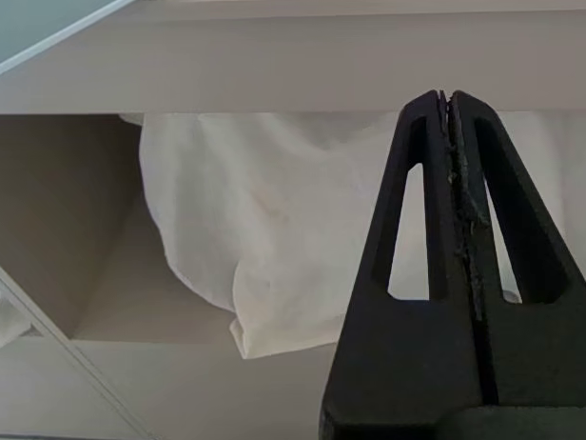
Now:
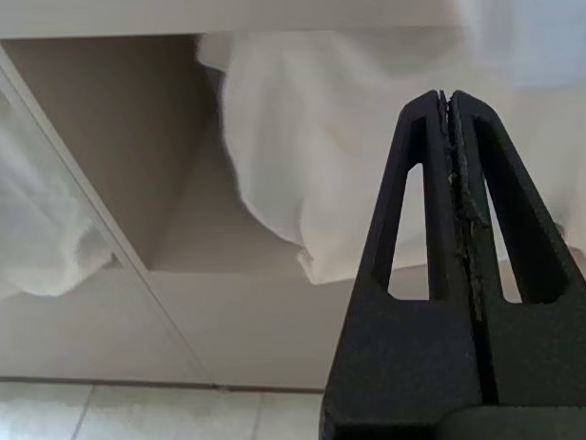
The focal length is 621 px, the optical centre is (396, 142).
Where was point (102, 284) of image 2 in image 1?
[22, 351]
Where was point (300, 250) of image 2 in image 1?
[232, 318]
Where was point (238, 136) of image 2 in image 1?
[159, 200]
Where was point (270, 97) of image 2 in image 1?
[190, 164]
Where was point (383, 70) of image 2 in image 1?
[311, 137]
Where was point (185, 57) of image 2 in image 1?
hidden
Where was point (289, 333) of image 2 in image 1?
[229, 399]
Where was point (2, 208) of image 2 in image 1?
out of view
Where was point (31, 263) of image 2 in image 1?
out of view
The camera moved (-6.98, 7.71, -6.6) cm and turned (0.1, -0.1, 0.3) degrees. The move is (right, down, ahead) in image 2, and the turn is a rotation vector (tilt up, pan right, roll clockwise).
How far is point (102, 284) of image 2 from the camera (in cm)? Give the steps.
Match in image 1: (22, 351)
Lens distortion: small
With the camera's turn undone = (22, 351) rotated by (-0.1, 0.1, -0.3) degrees = (24, 354)
Disparity in x = 24 - 102 = -78 px
Pixels from centre = 24 - 396 = -372 px
Depth = (focal length · move right - pixels from centre · move ahead) / disparity = (621 · (-6.98) - (-372) · (-6.6)) / (-78) = (-4334.58 - 2455.2) / (-78) = -6789.78 / (-78) = 87.0 cm
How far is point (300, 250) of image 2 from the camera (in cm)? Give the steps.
Match in image 1: (232, 318)
Lens distortion: small
With the camera's turn undone = (232, 318) rotated by (-0.1, 0.1, -0.3) degrees = (234, 320)
Disparity in y = 320 - 250 = 70 px
Pixels from centre = 320 - 142 = 178 px
Depth = (focal length · move down - pixels from centre · move ahead) / disparity = (621 · 7.71 - 178 · (-6.6)) / 70 = (4787.91 - (-1174.8)) / 70 = 5962.71 / 70 = 85.2 cm
